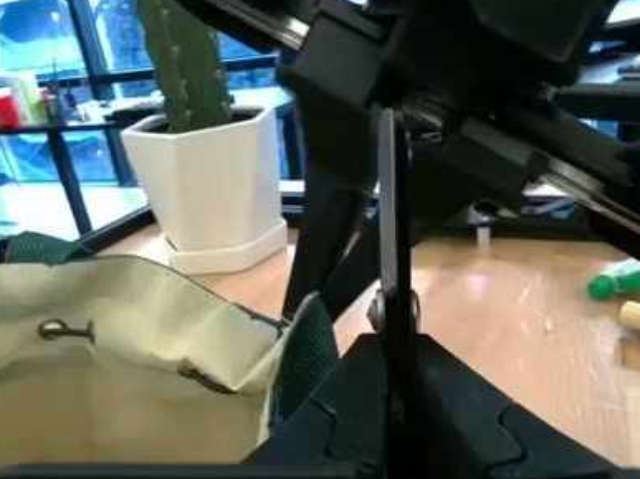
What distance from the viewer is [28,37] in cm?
381.5

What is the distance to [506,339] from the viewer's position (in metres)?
0.356

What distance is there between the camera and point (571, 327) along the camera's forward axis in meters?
0.358

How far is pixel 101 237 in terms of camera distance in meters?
0.623

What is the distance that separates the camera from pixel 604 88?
84.3cm

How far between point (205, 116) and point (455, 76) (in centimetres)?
38.6

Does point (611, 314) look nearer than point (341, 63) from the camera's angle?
No

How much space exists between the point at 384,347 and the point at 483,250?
0.422 meters

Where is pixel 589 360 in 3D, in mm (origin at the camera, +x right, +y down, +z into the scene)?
(168, 76, 323)

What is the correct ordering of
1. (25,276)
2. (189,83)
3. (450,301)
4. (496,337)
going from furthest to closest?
(189,83)
(450,301)
(496,337)
(25,276)

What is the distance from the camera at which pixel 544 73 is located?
5.15 inches

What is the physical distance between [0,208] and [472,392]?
451.9 centimetres

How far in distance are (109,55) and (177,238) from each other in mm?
3743

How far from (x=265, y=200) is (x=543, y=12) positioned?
410mm

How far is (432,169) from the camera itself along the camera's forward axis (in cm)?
14.6

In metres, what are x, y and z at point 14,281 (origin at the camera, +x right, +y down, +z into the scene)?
(-0.112, 0.016, 0.199)

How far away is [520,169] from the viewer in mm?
134

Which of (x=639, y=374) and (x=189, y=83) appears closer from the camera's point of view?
(x=639, y=374)

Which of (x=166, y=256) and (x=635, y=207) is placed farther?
(x=166, y=256)

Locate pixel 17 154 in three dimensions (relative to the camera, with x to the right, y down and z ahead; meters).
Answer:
(-2.253, -0.629, 4.087)

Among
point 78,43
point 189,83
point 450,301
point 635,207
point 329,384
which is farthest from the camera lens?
point 78,43

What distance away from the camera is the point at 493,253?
483mm

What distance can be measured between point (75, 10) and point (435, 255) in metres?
3.914
